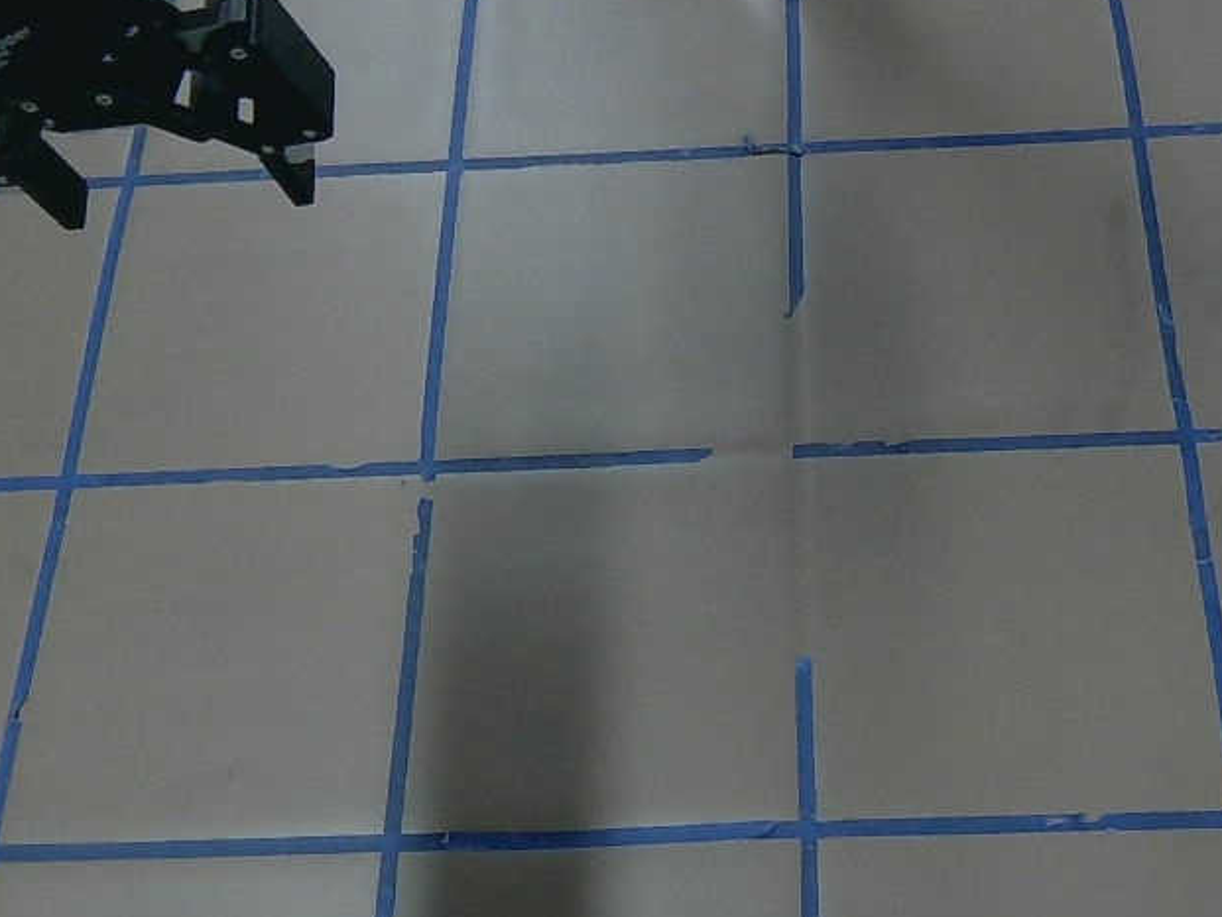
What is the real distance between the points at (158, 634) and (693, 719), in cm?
34.3
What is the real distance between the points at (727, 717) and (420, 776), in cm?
18.4
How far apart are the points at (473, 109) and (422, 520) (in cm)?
32.5
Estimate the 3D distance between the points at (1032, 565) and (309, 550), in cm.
45.5
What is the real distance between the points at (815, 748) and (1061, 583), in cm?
18.1
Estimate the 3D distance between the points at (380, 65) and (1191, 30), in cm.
60.1
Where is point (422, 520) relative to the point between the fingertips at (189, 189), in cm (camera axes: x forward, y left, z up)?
33.2, -0.8, -14.2
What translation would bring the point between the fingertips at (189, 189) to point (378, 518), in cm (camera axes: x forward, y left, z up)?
33.3, 2.0, -14.1
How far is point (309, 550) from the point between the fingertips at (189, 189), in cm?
37.4
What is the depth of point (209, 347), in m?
0.944
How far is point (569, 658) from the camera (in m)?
0.836
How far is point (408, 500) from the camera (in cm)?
88.6
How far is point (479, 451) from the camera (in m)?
0.899
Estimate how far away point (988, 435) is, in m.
0.877
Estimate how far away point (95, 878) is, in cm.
79.7
